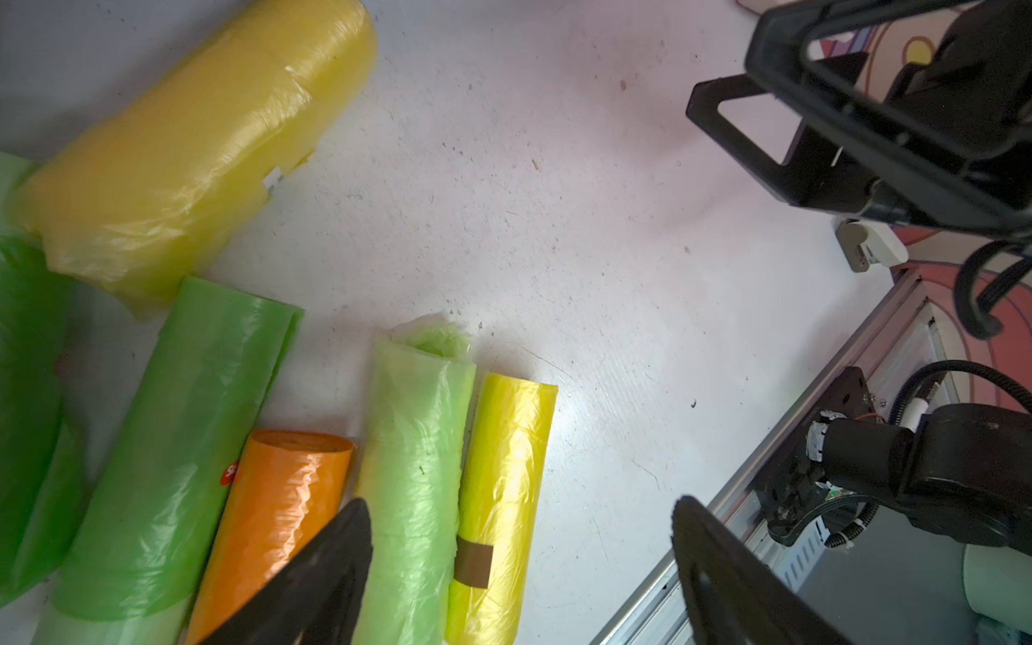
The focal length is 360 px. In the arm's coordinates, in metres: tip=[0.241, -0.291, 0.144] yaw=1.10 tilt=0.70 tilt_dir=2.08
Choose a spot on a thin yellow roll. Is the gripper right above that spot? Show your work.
Thin yellow roll: pixel (502, 445)
Going straight down, the gripper lands at: (444, 450)
Gap right in the image ≈ 0.033 m
Gap up in the image ≈ -0.003 m
Image right, in the arm's axes = (cos(yaw), sin(yaw)) = (cos(1.10), sin(1.10)) = (0.454, 0.891)
Image up, in the arm's axes = (-sin(yaw), cos(yaw)) = (-0.891, 0.454)
Move = gap right · image right + gap up · image up = 0.033 · (0.454, 0.891) + (-0.003) · (-0.891, 0.454) = (0.018, 0.028) m
New position = tip + move = (0.241, -0.291) + (0.018, 0.028) = (0.259, -0.263) m
Distance to move = √(0.018² + 0.028²) = 0.033 m
Lined up (within 0.02 m)? 0.033 ≥ 0.02, so no
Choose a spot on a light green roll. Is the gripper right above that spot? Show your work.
Light green roll: pixel (413, 458)
Going straight down, the gripper lands at: (444, 450)
Gap right in the image ≈ -0.015 m
Gap up in the image ≈ -0.002 m
Image right, in the arm's axes = (cos(yaw), sin(yaw)) = (cos(1.10), sin(1.10)) = (0.454, 0.891)
Image up, in the arm's axes = (-sin(yaw), cos(yaw)) = (-0.891, 0.454)
Move = gap right · image right + gap up · image up = -0.015 · (0.454, 0.891) + (-0.002) · (-0.891, 0.454) = (-0.005, -0.014) m
New position = tip + move = (0.241, -0.291) + (-0.005, -0.014) = (0.236, -0.305) m
Distance to move = √((-0.005)² + (-0.014)²) = 0.015 m
Lined up (within 0.02 m)? 0.015 < 0.02, so yes
